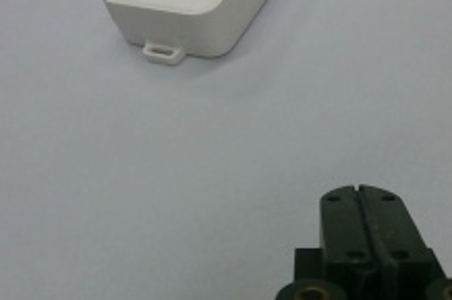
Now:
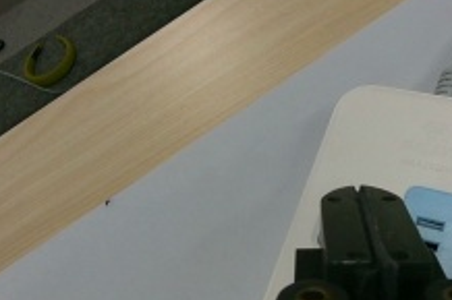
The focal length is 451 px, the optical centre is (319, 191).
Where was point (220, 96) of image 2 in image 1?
out of view
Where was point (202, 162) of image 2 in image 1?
out of view
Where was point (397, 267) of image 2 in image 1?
on the gripper
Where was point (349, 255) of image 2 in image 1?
on the gripper
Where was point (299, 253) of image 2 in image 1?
on the gripper
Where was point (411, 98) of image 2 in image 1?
out of view
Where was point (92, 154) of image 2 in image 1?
out of view
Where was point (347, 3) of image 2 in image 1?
out of view
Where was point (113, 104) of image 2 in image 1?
out of view
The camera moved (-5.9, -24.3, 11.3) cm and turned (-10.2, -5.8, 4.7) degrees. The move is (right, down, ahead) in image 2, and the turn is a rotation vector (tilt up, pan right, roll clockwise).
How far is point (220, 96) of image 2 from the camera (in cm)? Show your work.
Match in image 1: out of view, so can't triangulate
Depth by eye ≈ 23.4 cm
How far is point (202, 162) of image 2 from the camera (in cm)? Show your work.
Match in image 1: out of view, so can't triangulate
Depth by eye ≈ 19.4 cm
